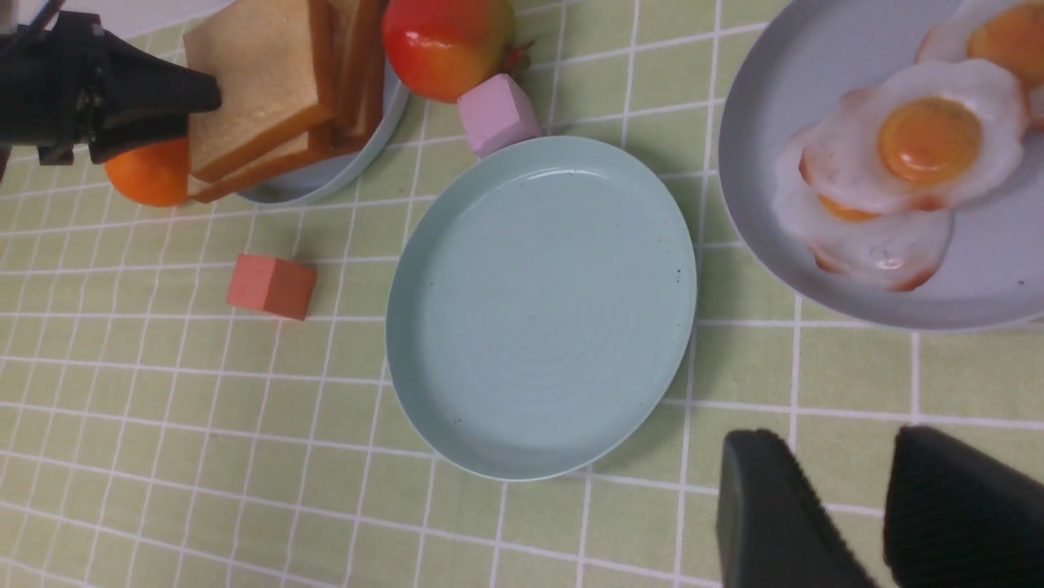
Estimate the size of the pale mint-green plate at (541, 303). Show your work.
Physical size ≈ 18.5 cm
Opposite edges: (457, 465), (625, 153)
Apparent size = √((625 - 457)² + (465 - 153)²) = 354 px
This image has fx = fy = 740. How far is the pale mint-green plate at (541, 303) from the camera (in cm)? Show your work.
Distance from the camera = focal length × physical size / apparent size = 740 × 18.5 / 354 = 38.7 cm
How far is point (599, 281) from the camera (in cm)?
39.2
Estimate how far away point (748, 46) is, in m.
0.387
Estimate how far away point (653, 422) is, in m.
0.360
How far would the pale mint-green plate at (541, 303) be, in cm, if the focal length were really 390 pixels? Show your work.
Distance from the camera = focal length × physical size / apparent size = 390 × 18.5 / 354 = 20.4 cm
